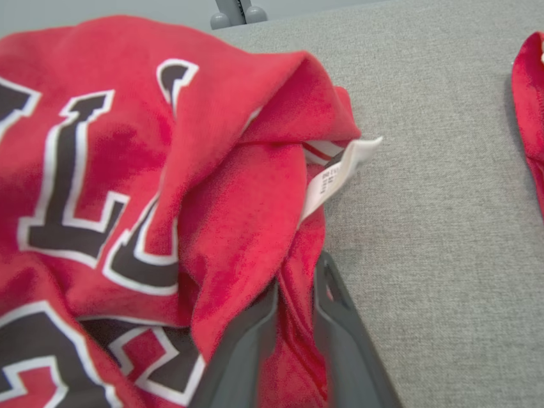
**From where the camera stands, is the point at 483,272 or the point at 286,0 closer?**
point at 483,272

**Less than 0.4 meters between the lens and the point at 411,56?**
yes

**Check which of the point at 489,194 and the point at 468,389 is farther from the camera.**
point at 489,194

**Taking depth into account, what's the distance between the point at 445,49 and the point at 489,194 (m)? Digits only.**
0.130

